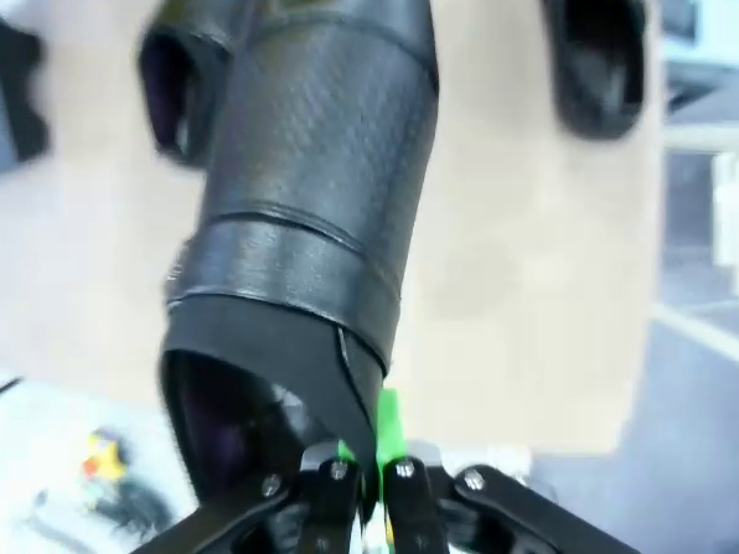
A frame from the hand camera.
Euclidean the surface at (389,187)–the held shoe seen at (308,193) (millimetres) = 24
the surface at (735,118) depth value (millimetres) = 940
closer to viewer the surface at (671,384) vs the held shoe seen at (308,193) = held shoe seen at (308,193)
